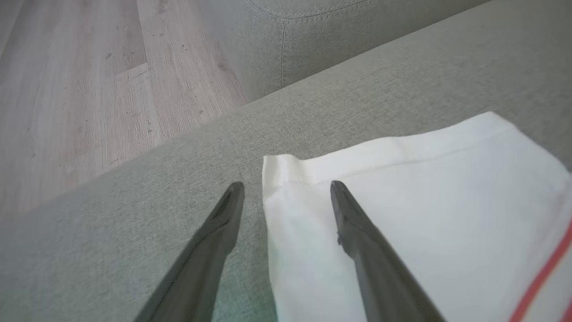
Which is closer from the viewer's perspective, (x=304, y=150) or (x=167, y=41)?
(x=304, y=150)

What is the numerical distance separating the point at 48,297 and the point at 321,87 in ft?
0.685

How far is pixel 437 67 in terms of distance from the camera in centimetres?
14.8

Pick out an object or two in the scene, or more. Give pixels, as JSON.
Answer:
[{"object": "smooth white sleeve", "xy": [424, 201]}]

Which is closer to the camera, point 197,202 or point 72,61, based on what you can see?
point 197,202

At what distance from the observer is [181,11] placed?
2.947ft

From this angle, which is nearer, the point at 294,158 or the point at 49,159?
the point at 294,158

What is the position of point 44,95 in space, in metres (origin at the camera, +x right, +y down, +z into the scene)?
(-0.903, -0.278, 0.764)

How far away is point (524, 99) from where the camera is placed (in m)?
0.121

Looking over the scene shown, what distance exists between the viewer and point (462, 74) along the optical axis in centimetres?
14.0

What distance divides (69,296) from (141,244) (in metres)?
0.045

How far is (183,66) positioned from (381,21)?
0.686 meters

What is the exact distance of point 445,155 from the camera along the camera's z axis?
0.116 metres

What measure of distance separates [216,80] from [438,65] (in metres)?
0.673

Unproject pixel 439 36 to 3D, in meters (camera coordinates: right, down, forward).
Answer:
(0.125, -0.108, 0.171)

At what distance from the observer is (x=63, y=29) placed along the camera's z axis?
968 mm

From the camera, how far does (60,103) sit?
734 millimetres

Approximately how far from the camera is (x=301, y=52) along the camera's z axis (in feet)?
0.896
